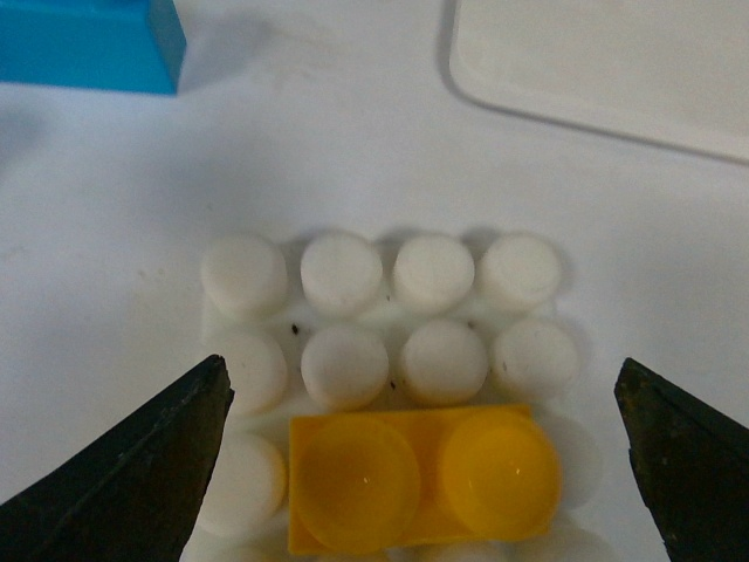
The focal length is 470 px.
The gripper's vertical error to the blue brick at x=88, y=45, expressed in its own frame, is 5.9 cm up.
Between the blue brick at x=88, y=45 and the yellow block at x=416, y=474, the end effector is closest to the yellow block.
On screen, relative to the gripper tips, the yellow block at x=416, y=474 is lower.
